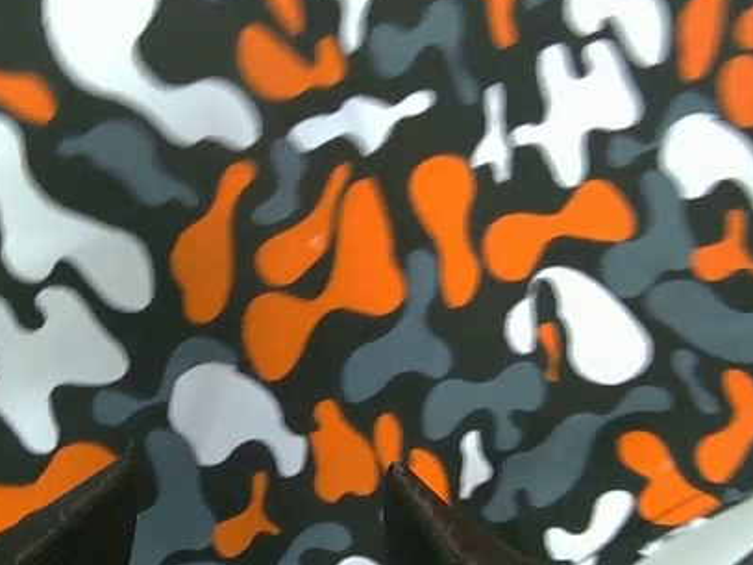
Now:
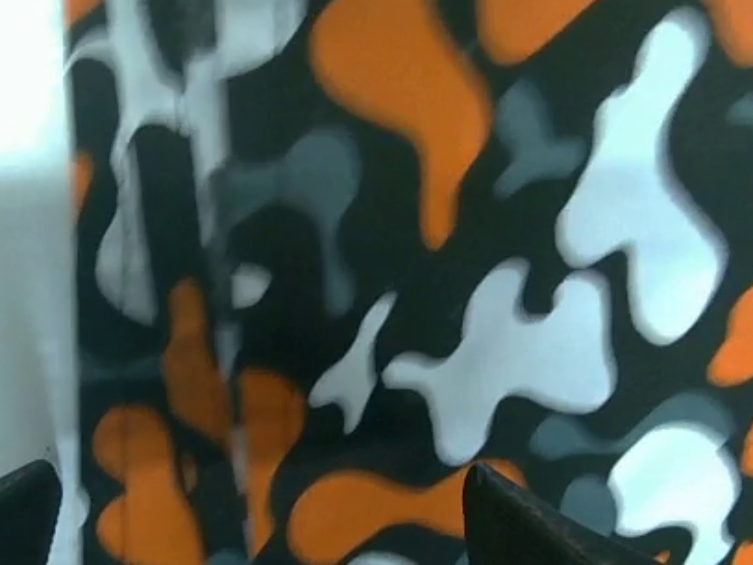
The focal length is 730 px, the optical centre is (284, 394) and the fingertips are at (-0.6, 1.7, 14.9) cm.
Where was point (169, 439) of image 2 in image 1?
out of view
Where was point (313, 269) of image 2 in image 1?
out of view
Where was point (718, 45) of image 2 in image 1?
[22, 120]
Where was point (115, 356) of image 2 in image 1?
out of view
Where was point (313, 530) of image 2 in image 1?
out of view
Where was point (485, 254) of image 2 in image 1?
out of view
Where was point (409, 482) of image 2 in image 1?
[20, 476]
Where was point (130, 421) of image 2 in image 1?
out of view
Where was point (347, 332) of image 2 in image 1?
out of view
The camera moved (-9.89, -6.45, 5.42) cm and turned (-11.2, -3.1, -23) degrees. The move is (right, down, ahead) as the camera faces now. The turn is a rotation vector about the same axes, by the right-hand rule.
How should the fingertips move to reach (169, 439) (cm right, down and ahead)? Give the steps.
Match in image 1: out of view, so can't triangulate
Depth by eye: about 15.0 cm
Right of the camera = (x - centre x) * depth / focal length = (169 - 284) * 15.0 / 730 = -2.4 cm
Down from the camera = (y - centre y) * depth / focal length = (439 - 394) * 15.0 / 730 = 0.9 cm
From the fingertips = (right, down, depth) - fingertips = (-2.4, 0.9, 15.0) - (-0.6, 1.7, 14.9) = (-1.8, -0.8, 0.1) cm
Between the fingers? maybe
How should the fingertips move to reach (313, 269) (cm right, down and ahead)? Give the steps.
Match in image 1: out of view, so can't triangulate
Depth by eye: about 13.7 cm
Right of the camera = (x - centre x) * depth / focal length = (313 - 284) * 13.7 / 730 = 0.5 cm
Down from the camera = (y - centre y) * depth / focal length = (269 - 394) * 13.7 / 730 = -2.3 cm
From the fingertips = (right, down, depth) - fingertips = (0.5, -2.3, 13.7) - (-0.6, 1.7, 14.9) = (1.1, -4.0, -1.2) cm
Between the fingers? no
